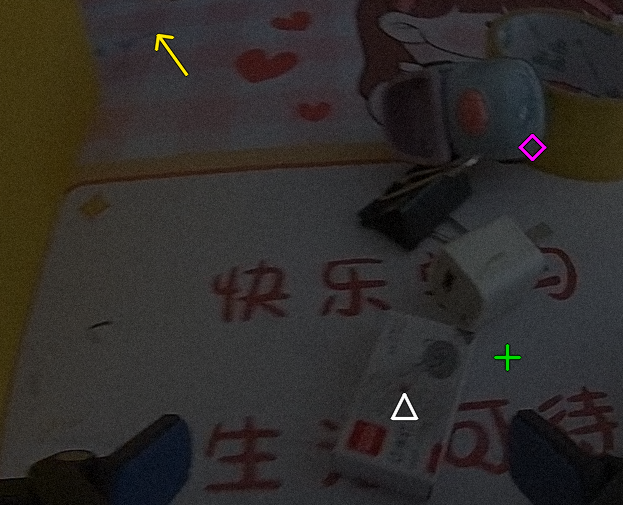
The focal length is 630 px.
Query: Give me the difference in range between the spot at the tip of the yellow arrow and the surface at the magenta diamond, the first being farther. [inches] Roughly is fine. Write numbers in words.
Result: Five inches
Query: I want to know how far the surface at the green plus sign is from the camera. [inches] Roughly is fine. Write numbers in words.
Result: Eight inches
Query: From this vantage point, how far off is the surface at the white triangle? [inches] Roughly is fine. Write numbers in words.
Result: Seven inches
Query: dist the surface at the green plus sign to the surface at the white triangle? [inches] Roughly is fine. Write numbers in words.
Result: Two inches
